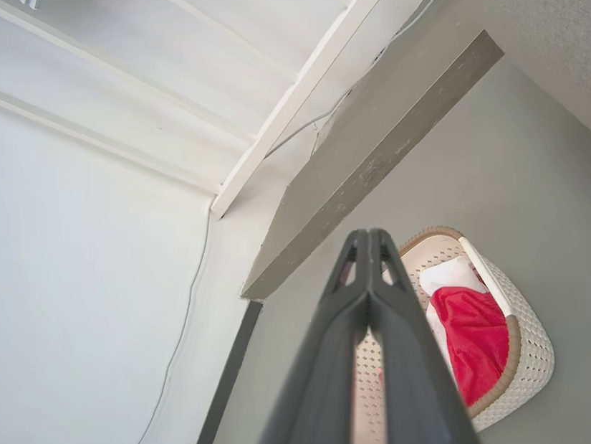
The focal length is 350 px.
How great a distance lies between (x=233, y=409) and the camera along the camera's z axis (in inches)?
41.64

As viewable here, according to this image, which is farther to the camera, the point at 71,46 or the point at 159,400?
the point at 159,400

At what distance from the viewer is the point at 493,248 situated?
1.600ft

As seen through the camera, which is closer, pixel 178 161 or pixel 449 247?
pixel 449 247

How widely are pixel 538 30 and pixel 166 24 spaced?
936mm

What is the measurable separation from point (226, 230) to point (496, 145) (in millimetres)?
768

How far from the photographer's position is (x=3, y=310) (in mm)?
883

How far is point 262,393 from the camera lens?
948 millimetres

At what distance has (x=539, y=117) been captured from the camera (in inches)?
19.43

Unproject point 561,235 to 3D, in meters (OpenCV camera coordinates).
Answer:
(0.346, 0.019, 0.405)

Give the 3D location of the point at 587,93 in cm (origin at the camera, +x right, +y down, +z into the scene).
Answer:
(21.0, -9.3, 21.7)

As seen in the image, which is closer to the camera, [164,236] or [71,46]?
[71,46]

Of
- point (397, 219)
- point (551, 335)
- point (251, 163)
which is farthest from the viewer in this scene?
point (251, 163)

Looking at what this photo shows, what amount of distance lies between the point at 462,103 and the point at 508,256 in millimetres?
356

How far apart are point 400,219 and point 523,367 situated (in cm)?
43.5

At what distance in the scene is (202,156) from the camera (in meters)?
1.037

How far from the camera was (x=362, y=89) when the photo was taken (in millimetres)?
936

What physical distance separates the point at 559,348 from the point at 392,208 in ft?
1.405

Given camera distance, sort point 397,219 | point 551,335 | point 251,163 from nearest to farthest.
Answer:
point 551,335 → point 397,219 → point 251,163

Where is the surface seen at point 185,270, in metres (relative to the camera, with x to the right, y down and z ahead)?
(-0.297, 0.133, 1.041)

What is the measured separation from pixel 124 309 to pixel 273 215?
46.6 centimetres

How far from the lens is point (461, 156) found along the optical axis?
0.614m

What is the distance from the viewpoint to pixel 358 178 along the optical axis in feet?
2.676
